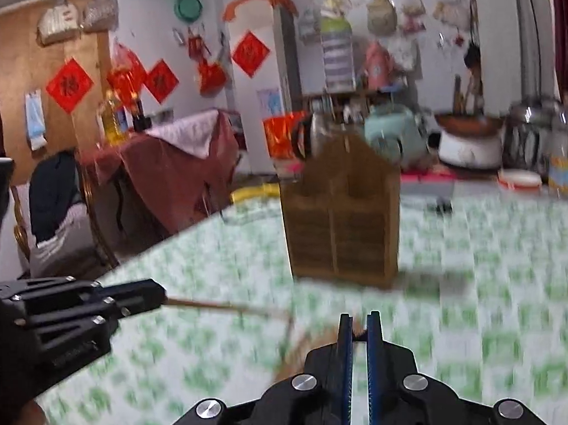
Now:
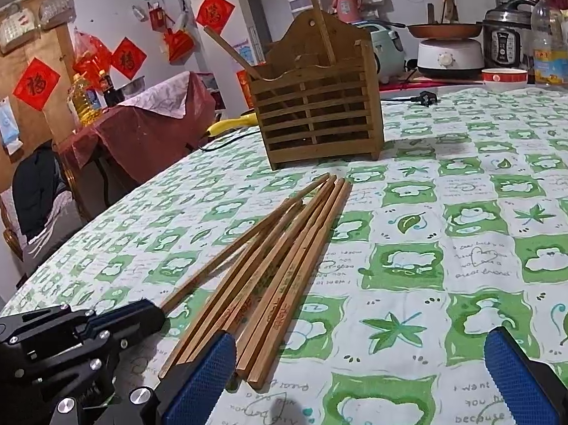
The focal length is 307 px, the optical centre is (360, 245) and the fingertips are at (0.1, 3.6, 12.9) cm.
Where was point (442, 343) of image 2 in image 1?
out of view
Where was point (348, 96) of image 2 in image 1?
[371, 231]
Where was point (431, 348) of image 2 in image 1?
out of view
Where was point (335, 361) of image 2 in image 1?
out of view
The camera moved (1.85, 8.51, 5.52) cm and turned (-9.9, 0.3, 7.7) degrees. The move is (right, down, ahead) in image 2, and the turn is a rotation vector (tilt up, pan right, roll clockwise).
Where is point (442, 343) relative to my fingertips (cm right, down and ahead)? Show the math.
In image 1: out of view, so can't triangulate
Depth ≈ 12.8 cm
Right of the camera ≈ 3.6 cm
Down from the camera ≈ 4.4 cm
Offset = (right, down, depth) - fingertips = (3.6, 4.4, 12.8) - (0.1, 3.6, 12.9) = (3.5, 0.8, -0.1) cm
Is that point where the fingertips would close? maybe
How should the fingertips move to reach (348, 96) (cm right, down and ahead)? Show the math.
In image 1: (371, 231)
Lens distortion: too large to triangulate
Depth ≈ 30.6 cm
Right of the camera ≈ -1.3 cm
Down from the camera ≈ -16.2 cm
Offset = (right, down, depth) - fingertips = (-1.3, -16.2, 30.6) - (0.1, 3.6, 12.9) = (-1.4, -19.8, 17.7) cm
Is that point where the fingertips would close? no
